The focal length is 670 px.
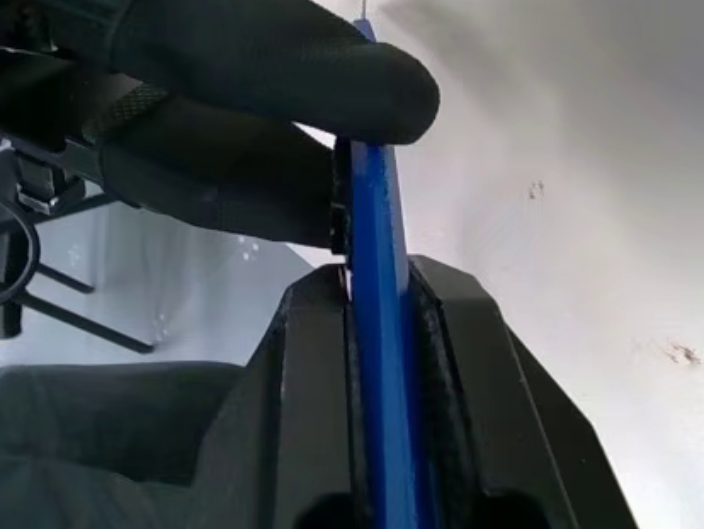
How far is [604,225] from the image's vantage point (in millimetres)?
130

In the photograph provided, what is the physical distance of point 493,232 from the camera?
149mm

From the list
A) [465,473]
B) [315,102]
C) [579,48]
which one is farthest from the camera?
[579,48]

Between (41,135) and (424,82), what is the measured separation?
67mm

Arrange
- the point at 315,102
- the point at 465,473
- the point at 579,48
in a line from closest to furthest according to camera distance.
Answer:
the point at 465,473 → the point at 315,102 → the point at 579,48

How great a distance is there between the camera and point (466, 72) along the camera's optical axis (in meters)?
0.15

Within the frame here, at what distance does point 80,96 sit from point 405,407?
85 mm

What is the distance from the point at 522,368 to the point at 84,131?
84mm

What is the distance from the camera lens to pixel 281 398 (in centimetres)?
6.5

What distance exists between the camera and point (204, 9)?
0.285 feet

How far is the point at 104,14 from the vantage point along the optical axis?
0.288 feet

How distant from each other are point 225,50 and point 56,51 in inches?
1.83

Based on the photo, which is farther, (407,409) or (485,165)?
(485,165)

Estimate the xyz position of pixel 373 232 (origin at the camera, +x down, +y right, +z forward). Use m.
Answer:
(-0.004, 0.003, 0.090)

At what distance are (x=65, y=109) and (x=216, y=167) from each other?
31 millimetres

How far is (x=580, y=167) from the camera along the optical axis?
0.436 ft

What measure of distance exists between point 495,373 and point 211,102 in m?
0.06

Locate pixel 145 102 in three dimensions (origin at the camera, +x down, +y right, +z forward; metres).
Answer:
(-0.028, -0.036, 0.115)

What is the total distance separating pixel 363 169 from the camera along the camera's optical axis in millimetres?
104

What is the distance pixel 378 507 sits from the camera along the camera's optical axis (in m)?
0.06

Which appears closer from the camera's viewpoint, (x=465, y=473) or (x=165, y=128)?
(x=465, y=473)

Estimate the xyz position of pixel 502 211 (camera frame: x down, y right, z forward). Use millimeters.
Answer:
(-12, 33, 147)
